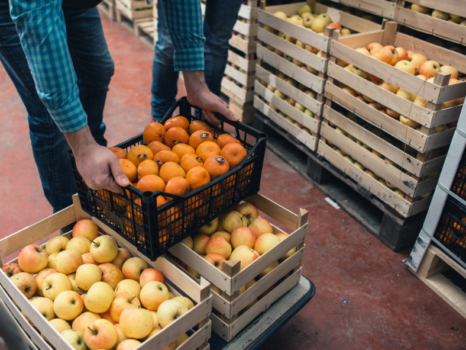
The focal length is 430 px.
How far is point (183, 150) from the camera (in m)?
1.741
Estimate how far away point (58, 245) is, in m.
1.717
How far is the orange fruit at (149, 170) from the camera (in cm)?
159.8
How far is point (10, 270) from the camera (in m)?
1.611
